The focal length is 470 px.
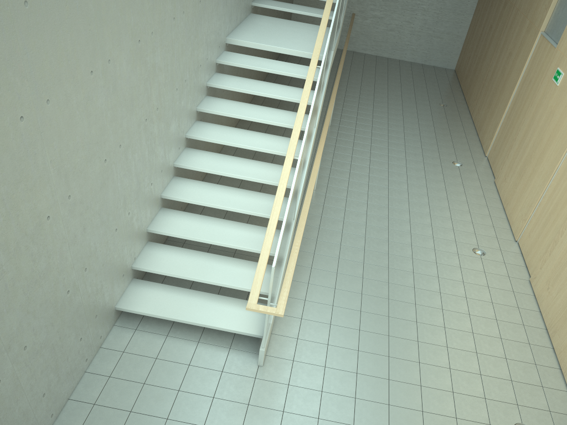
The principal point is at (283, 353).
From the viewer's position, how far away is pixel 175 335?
4.74 m

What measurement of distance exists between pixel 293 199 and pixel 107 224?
1.75m

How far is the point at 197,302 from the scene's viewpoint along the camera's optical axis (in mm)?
4865

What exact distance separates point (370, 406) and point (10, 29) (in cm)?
372

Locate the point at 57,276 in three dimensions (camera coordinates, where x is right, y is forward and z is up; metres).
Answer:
(-1.68, 3.50, 0.57)

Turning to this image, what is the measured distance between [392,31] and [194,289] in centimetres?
1156

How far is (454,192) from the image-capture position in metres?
7.75

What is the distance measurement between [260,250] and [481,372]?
2672mm

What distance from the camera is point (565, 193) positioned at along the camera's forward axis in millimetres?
5784

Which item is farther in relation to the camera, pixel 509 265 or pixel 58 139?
pixel 509 265

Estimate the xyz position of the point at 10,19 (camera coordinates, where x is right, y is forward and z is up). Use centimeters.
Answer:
(-146, 252, 179)

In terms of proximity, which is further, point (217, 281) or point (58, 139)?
point (217, 281)

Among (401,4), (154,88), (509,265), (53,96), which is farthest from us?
(401,4)

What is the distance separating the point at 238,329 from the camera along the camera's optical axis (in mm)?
4668

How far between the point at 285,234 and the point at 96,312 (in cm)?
188

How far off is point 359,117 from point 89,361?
314 inches

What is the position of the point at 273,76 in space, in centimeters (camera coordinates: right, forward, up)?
(-22, 1081, 637)

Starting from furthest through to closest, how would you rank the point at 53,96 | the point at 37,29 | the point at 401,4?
the point at 401,4, the point at 53,96, the point at 37,29

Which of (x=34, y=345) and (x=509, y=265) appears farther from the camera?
(x=509, y=265)

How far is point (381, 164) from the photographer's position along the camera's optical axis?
819 cm

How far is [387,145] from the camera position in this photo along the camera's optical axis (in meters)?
8.80

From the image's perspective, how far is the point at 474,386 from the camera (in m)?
4.76

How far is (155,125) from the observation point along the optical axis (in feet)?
15.8
